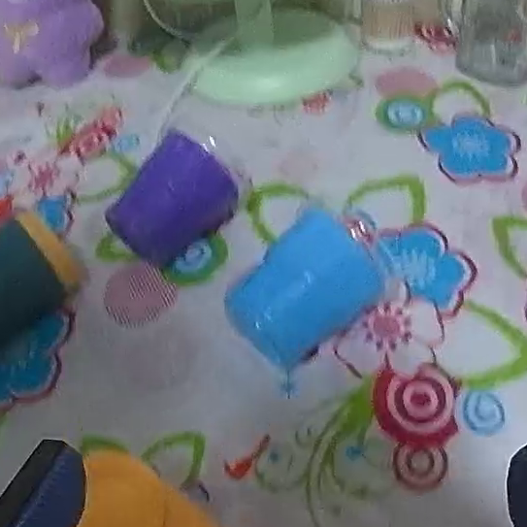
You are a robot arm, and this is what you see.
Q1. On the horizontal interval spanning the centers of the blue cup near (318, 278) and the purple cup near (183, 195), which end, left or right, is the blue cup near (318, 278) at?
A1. right

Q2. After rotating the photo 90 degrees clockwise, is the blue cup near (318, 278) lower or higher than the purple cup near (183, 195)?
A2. lower

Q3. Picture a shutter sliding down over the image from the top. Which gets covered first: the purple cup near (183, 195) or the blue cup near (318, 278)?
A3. the purple cup

